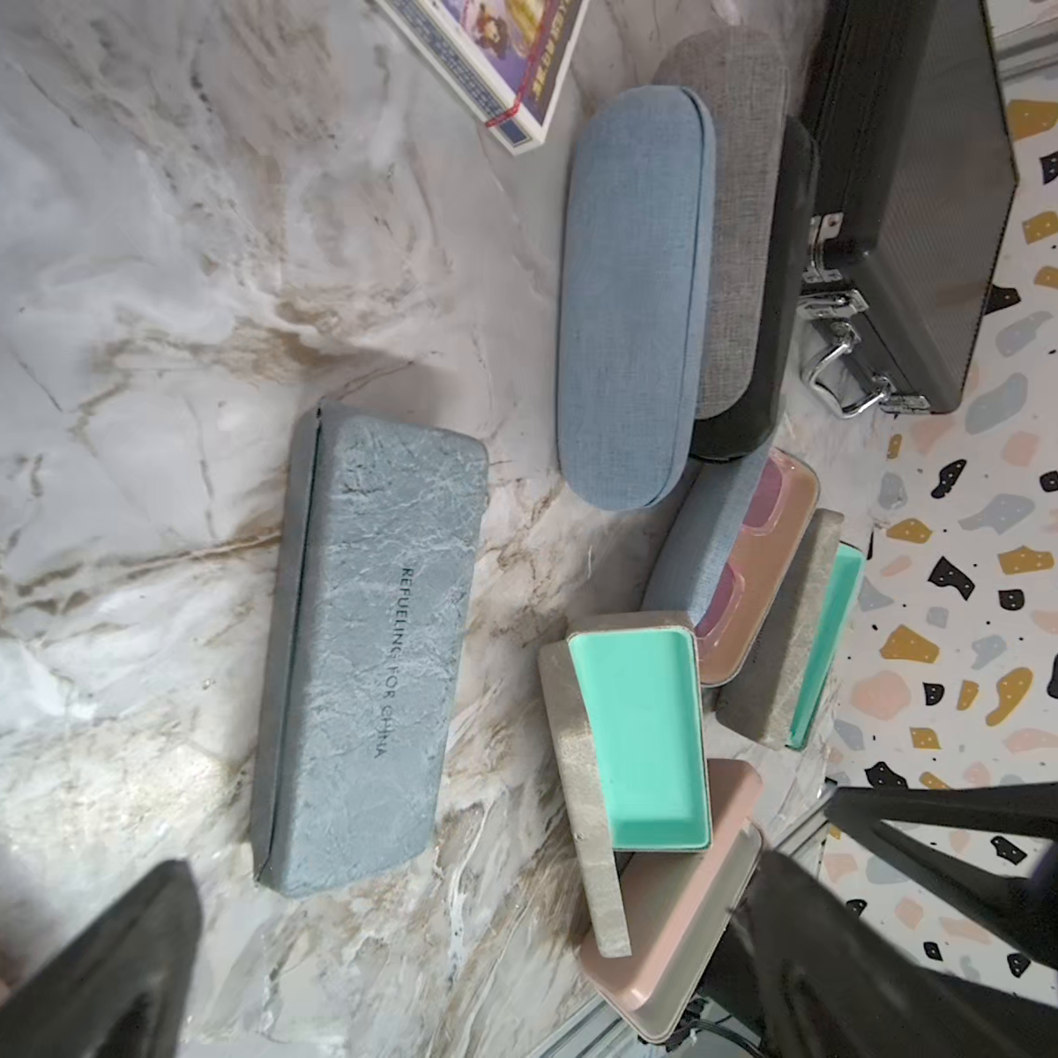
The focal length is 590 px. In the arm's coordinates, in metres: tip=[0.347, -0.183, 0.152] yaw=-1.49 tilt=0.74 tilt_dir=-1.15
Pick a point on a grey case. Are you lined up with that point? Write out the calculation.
Grey case: at (388, 482)
Spot straight below the gripper: (200, 632)
Offset right in the image ≈ 0.054 m
Offset up in the image ≈ 0.045 m
Image right, in the arm's axes = (cos(yaw), sin(yaw)) = (cos(-1.49), sin(-1.49)) = (0.081, -0.997)
Image up, in the arm's axes = (-sin(yaw), cos(yaw)) = (0.997, 0.081)
Move = offset right × image right + offset up × image up = 0.054 × (0.081, -0.997) + 0.045 × (0.997, 0.081) = (0.049, -0.050) m
Target = tip + move = (0.347, -0.183) + (0.049, -0.050) = (0.396, -0.233) m
Distance to move = √(0.049² + (-0.050)²) = 0.070 m
Lined up (within 0.02 m)? 0.070 ≥ 0.02, so no
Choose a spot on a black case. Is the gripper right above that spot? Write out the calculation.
Black case: at (905, 115)
Spot straight below the gripper: (200, 632)
Offset right in the image ≈ 0.386 m
Offset up in the image ≈ 0.216 m
Image right, in the arm's axes = (cos(yaw), sin(yaw)) = (cos(-1.49), sin(-1.49)) = (0.081, -0.997)
Image up, in the arm's axes = (-sin(yaw), cos(yaw)) = (0.997, 0.081)
Move = offset right × image right + offset up × image up = 0.386 × (0.081, -0.997) + 0.216 × (0.997, 0.081) = (0.247, -0.367) m
Target = tip + move = (0.347, -0.183) + (0.247, -0.367) = (0.594, -0.550) m
Distance to move = √(0.247² + (-0.367)²) = 0.442 m
Lined up (within 0.02 m)? 0.442 ≥ 0.02, so no
